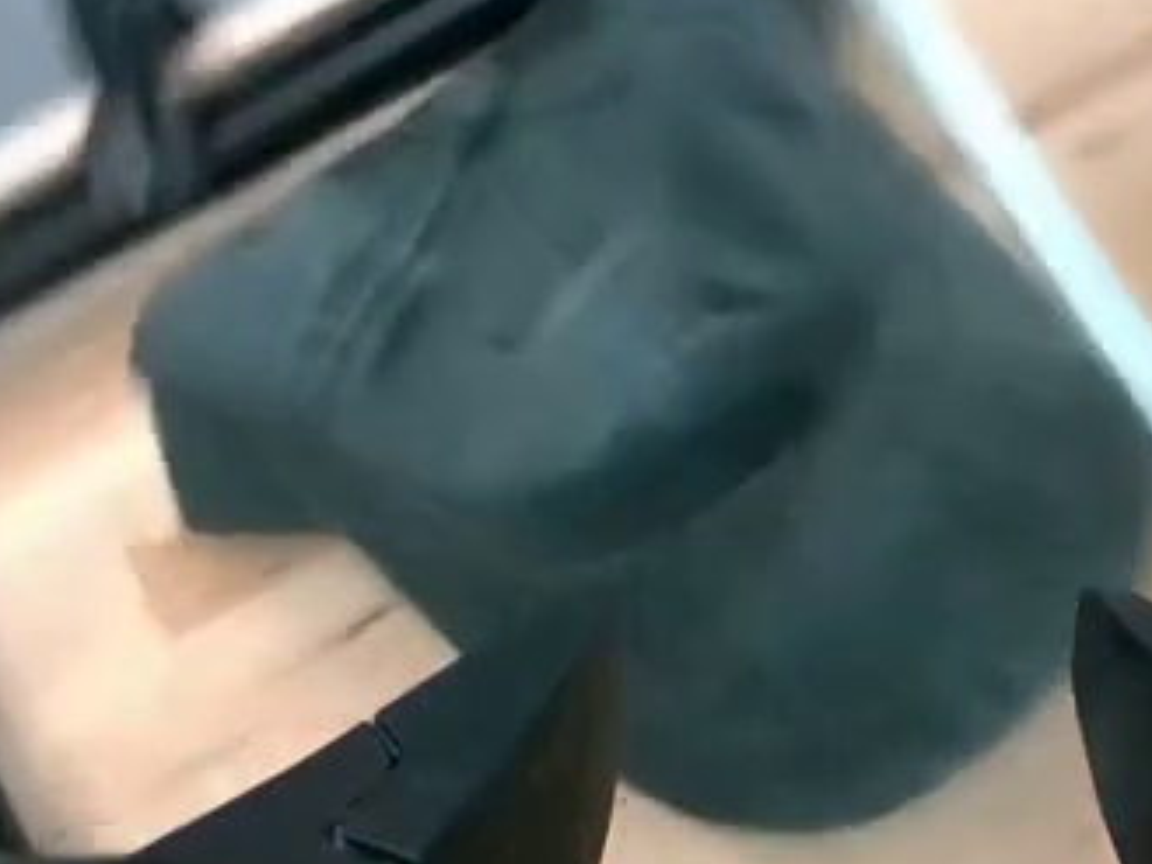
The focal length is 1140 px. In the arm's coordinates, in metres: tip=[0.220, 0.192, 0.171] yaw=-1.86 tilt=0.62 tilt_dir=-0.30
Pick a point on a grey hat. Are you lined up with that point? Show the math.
Grey hat: pixel (667, 484)
Going straight down, the gripper lands at: (794, 723)
Gap right in the picture ~ -0.028 m
Gap up in the picture ~ 0.051 m
Picture right, in the arm's axes = (cos(yaw), sin(yaw)) = (cos(-1.86), sin(-1.86)) = (-0.285, -0.958)
Picture up, in the arm's axes = (-sin(yaw), cos(yaw)) = (0.958, -0.285)
Move = gap right * picture right + gap up * picture up = -0.028 * (-0.285, -0.958) + 0.051 * (0.958, -0.285) = (0.057, 0.012) m
New position = tip + move = (0.220, 0.192) + (0.057, 0.012) = (0.277, 0.204) m
Distance to move = sqrt(0.057**2 + 0.012**2) = 0.058 m
Lined up (within 0.02 m)? 0.058 >= 0.02, so no
